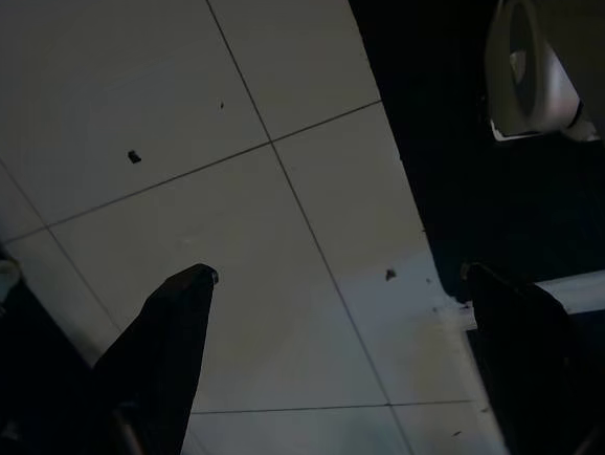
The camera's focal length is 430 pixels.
- The surface at (389, 436) — depth? Spell it out.
- Eight hundred fifty-nine millimetres.
- How far apart are the surface at (389, 436) and the surface at (80, 331) in real space, point to point? Spell it out.
- Six hundred seventy-eight millimetres.
- So how far away from us is the surface at (276, 410) in this picture? Spell it out.
- Eight hundred seventy-nine millimetres.
- how far past the surface at (204, 294) is the surface at (402, 378), depth-wise
Spell it out.
- Six hundred ninety millimetres.
- Of the two, the surface at (345, 437) and the surface at (334, 115), which one is farther back?
- The surface at (345, 437).
- Estimate depth: the surface at (80, 331). Spell it out.
- Nine hundred two millimetres.
- Compute the norm of the vector from the surface at (276, 410) to the surface at (204, 294). Spell it out.
- Eight hundred fifty-six millimetres.
- Checking: how far is the surface at (345, 437) from the surface at (402, 378)? Spell it out.
- Two hundred one millimetres.
